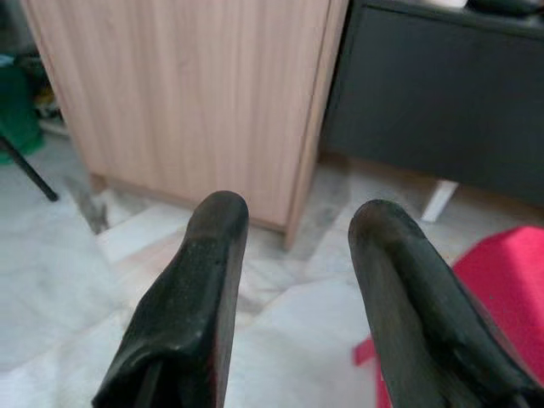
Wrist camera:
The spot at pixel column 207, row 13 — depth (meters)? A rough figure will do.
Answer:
It's about 0.55 meters away.
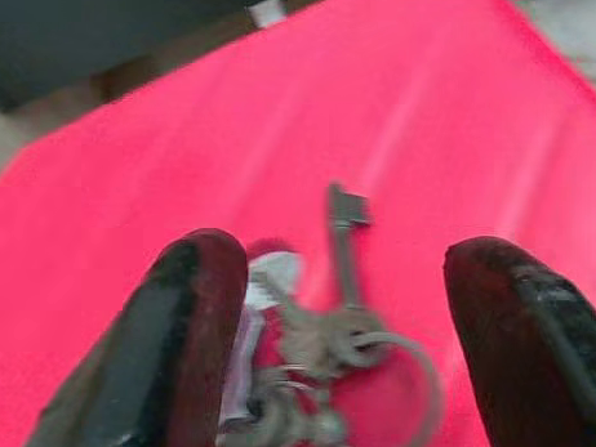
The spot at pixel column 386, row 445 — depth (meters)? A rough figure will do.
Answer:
It's about 0.13 meters away.
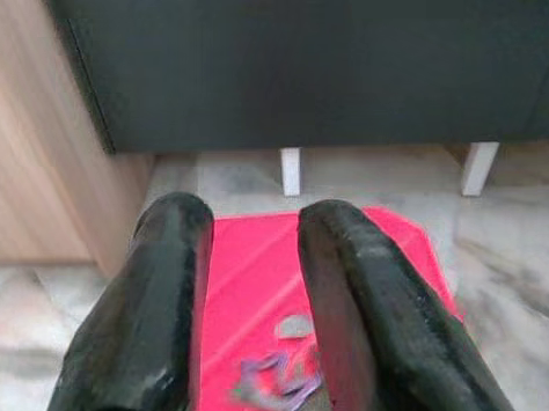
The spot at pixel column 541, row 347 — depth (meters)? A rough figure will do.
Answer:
It's about 0.84 meters away.
